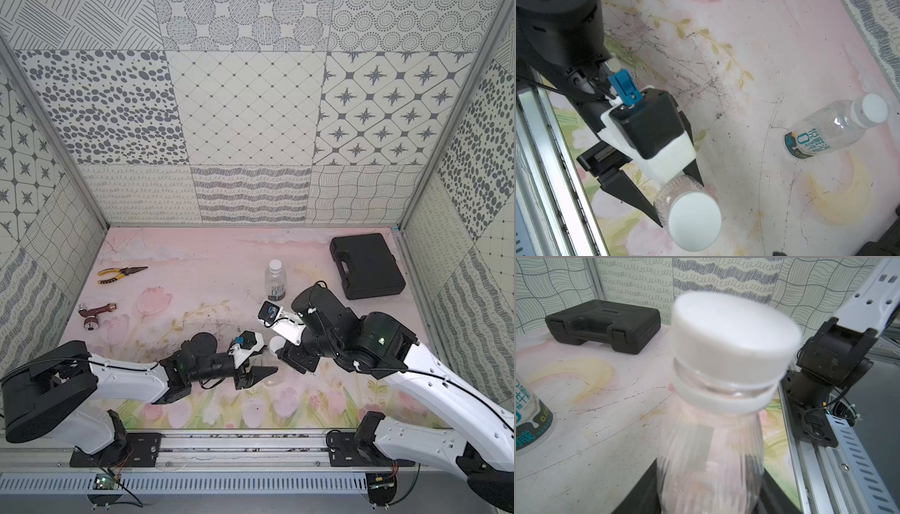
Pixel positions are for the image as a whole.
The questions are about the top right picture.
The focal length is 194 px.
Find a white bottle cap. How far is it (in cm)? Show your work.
Position in the image: (694, 221)
Edge pixels: (668, 221), (721, 222)
Apparent span = sqrt((721 - 668)^2 + (222 - 221)^2) = 53 px
True span ≈ 3.9 cm
Distance = focal length * true span / apparent span = 194 * 3.9 / 53 = 14.3 cm
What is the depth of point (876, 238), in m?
0.40
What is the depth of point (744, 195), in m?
0.37
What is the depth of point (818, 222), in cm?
38.3
